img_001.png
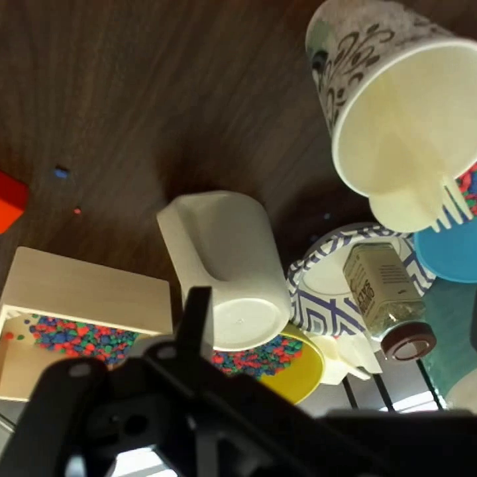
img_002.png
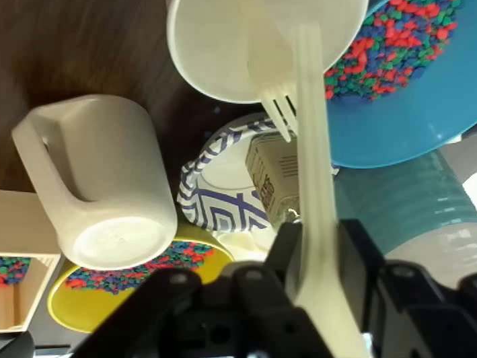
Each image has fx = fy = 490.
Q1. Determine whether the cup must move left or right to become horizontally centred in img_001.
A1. left

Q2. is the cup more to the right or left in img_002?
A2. left

